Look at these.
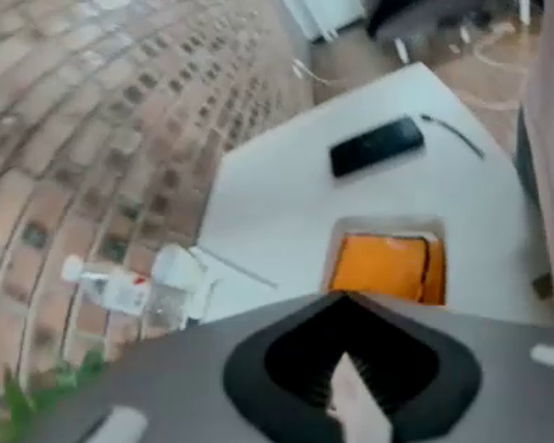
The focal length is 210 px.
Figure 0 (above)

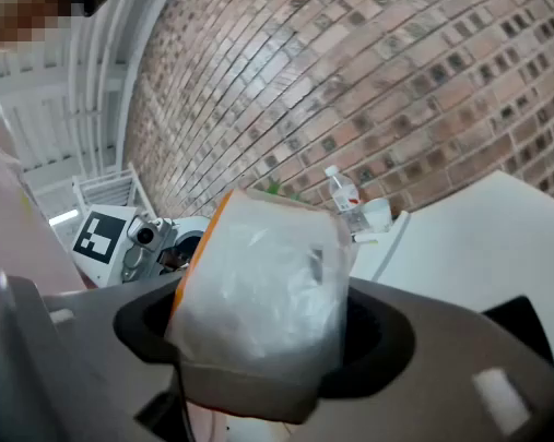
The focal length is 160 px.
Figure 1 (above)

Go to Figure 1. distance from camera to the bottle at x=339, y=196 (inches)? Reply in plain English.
The depth is 17.2 inches.
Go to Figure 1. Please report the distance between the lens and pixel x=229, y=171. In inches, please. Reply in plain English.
Close to 27.0 inches.
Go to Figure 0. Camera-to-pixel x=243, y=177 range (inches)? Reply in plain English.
Looks like 19.7 inches.
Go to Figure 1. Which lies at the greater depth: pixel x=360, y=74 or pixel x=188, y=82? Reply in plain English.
Pixel x=188, y=82 is more distant.
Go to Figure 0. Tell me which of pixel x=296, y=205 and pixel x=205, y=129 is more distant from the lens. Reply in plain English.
Pixel x=205, y=129 is deeper.
